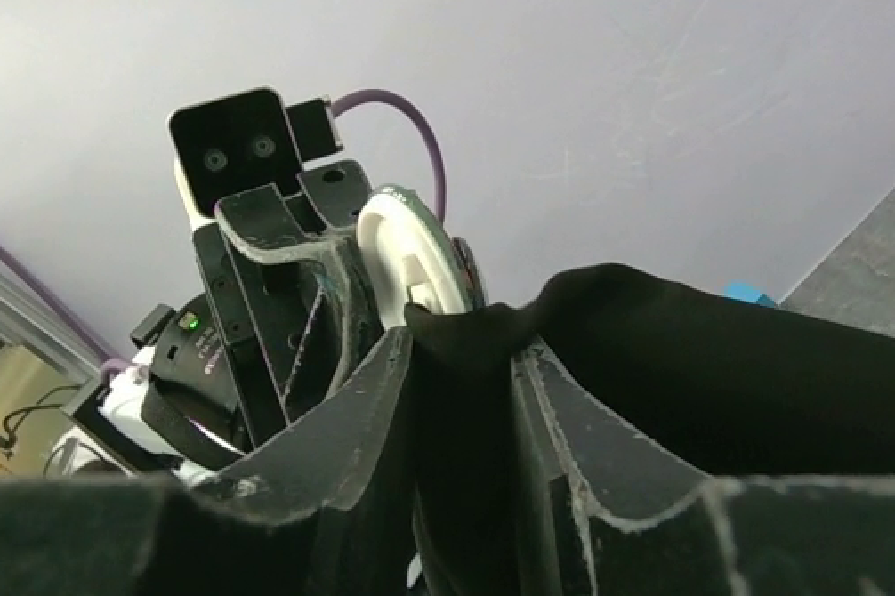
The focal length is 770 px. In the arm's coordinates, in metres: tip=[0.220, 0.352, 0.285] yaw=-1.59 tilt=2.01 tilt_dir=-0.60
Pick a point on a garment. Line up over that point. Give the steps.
Garment: at (771, 392)
Spot straight below the gripper: below the image
Error right in the image ~ 0.031 m
Error up in the image ~ -0.008 m, ignoring height (the point only appears above the landing spot because of the viewpoint)
Image right, in the arm's axes = (cos(yaw), sin(yaw)) = (cos(-1.59), sin(-1.59)) = (-0.019, -1.000)
Image up, in the arm's axes = (-sin(yaw), cos(yaw)) = (1.000, -0.019)
Move = error right * image right + error up * image up = 0.031 * (-0.019, -1.000) + (-0.008) * (1.000, -0.019) = (-0.009, -0.031) m
Target = tip + move = (0.220, 0.352) + (-0.009, -0.031) = (0.211, 0.321) m
Length of the move = sqrt((-0.009)**2 + (-0.031)**2) = 0.032 m
Lined up to begin with (within 0.02 m)? 0.032 >= 0.02, so no
